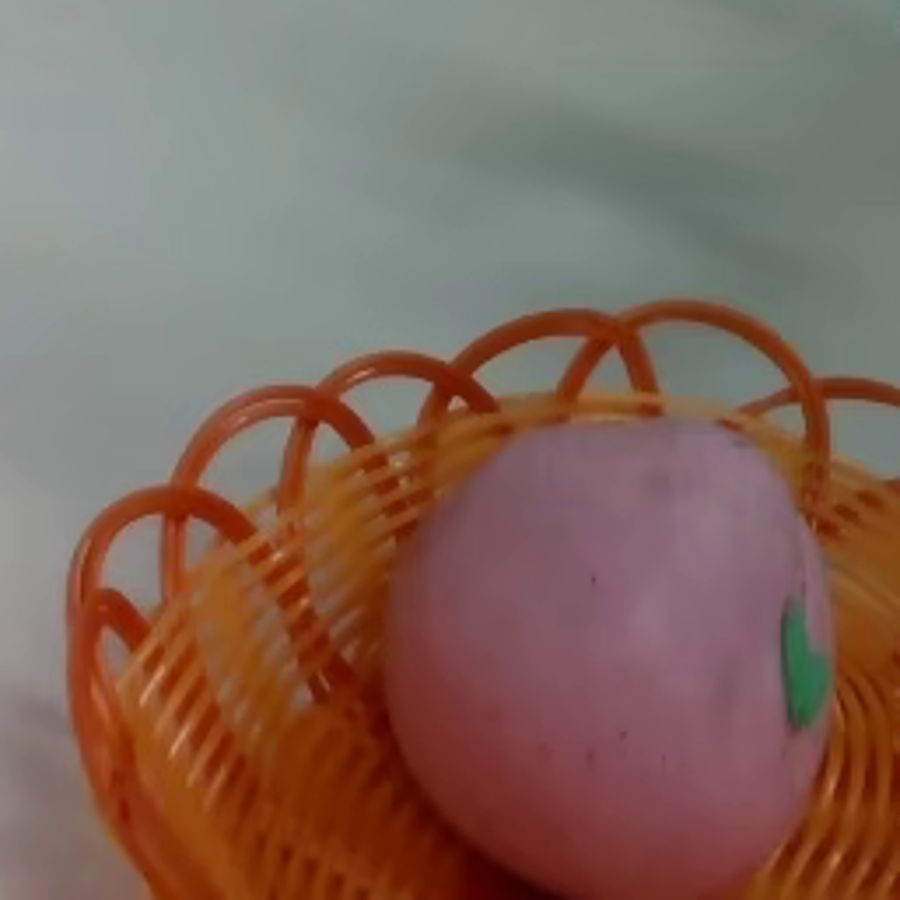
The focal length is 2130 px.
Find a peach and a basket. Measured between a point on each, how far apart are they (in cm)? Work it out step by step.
Peach: pixel (614, 656), depth ≈ 25.1 cm
Basket: pixel (225, 733), depth ≈ 26.6 cm
Offset across the image ≈ 4.9 cm
Depth offset = 26.6 − 25.1 = 1.5 cm
Straight-line distance = √(offset across the image² + depth offset²) = √(4.9² + 1.5²) = 5.1 cm
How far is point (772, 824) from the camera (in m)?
0.260
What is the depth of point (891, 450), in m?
0.417
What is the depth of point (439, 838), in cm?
27.6
